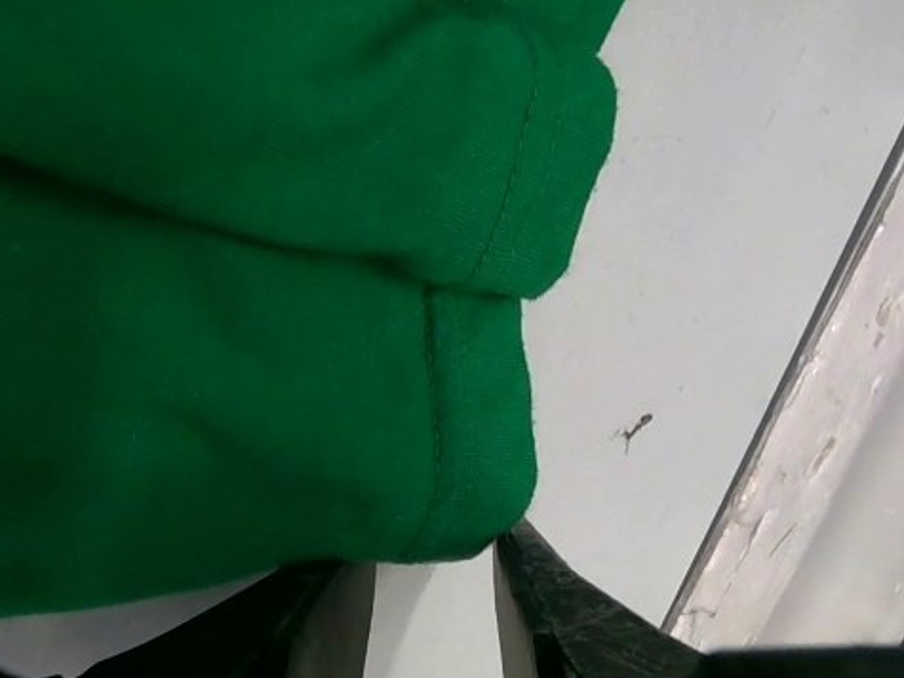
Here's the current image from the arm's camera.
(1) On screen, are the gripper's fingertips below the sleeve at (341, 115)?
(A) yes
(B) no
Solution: A
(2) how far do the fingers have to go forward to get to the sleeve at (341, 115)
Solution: 0.7 cm
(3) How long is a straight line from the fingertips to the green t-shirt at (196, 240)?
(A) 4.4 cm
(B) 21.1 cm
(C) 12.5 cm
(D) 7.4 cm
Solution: D
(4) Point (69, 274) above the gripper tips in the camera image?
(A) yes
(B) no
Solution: A
